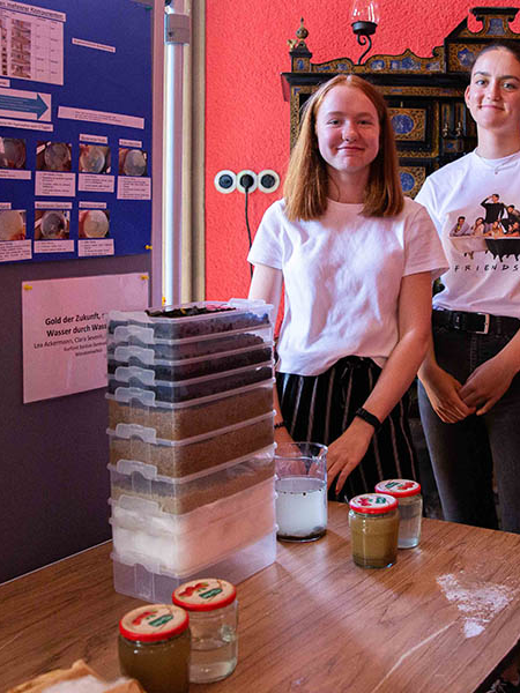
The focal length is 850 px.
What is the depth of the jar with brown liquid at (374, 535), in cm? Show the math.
Edges: (372, 493), (377, 569)
Actual size ≈ 11.0 cm
Apparent size = sqrt((377 - 372)^2 + (569 - 493)^2) = 76 px
Distance = focal length * actual size / apparent size = 850 * 11.0 / 76 = 123.0 cm
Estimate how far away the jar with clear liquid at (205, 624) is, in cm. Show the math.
Edges: (200, 578), (222, 680)
Actual size ≈ 11.6 cm
Apparent size = sqrt((222 - 200)^2 + (680 - 578)^2) = 104 px
Distance = focal length * actual size / apparent size = 850 * 11.6 / 104 = 94.8 cm
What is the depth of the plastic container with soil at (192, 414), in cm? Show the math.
Edges: (108, 424), (273, 406)
Actual size ≈ 22.6 cm
Apparent size = sqrt((273 - 108)^2 + (424 - 406)^2) = 166 px
Distance = focal length * actual size / apparent size = 850 * 22.6 / 166 = 115.7 cm
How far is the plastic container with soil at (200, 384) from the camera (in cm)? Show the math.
Edges: (108, 393), (272, 380)
Actual size ≈ 22.5 cm
Apparent size = sqrt((272 - 108)^2 + (393 - 380)^2) = 165 px
Distance = focal length * actual size / apparent size = 850 * 22.5 / 165 = 115.9 cm
